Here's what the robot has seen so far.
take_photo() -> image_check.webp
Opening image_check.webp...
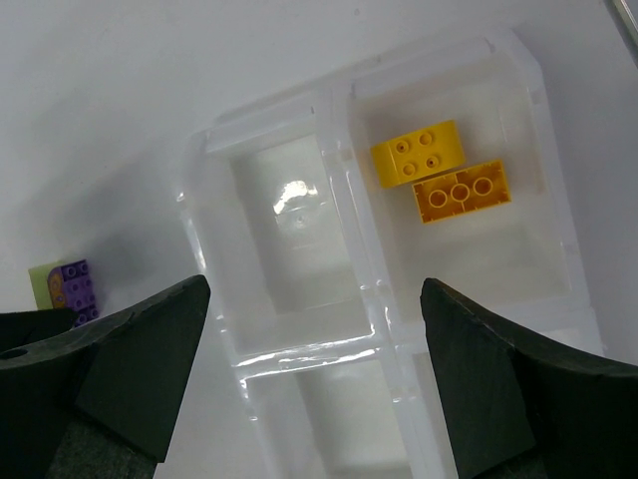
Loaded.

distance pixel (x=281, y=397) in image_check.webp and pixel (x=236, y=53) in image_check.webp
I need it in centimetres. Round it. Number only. 29
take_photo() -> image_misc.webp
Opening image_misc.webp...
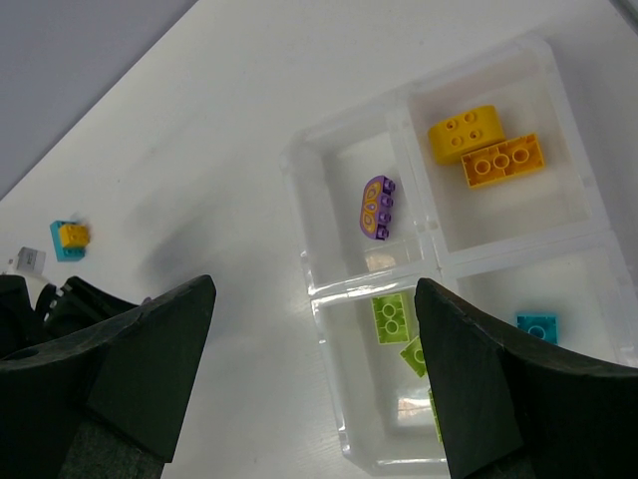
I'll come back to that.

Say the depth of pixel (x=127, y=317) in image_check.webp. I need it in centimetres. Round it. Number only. 10
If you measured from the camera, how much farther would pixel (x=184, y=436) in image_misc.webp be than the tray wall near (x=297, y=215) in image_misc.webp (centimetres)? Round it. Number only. 15
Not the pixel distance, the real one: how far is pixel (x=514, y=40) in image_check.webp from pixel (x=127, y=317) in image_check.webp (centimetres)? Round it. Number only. 25
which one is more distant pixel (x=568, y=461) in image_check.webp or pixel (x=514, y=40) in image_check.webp pixel (x=514, y=40) in image_check.webp
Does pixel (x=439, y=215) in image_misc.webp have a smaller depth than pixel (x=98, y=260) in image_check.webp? yes
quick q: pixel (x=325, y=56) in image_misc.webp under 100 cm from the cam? yes
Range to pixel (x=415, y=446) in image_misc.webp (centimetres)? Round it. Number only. 37
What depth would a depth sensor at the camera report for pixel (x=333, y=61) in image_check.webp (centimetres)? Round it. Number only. 31
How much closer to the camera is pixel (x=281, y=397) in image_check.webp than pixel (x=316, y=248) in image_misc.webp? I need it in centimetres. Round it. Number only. 5
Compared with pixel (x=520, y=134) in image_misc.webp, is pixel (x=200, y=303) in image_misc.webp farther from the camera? no
